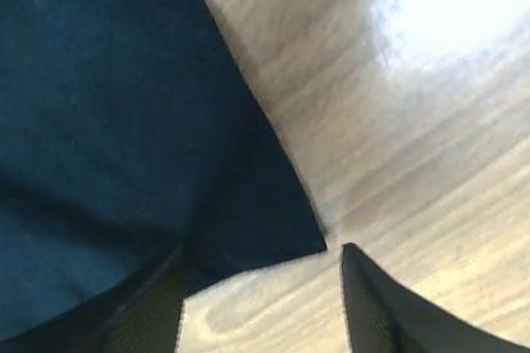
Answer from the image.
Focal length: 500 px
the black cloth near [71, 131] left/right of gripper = left
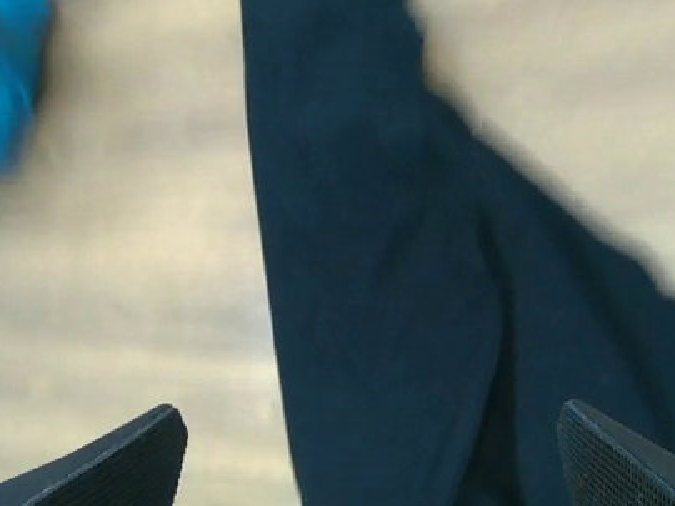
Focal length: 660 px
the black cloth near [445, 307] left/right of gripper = right
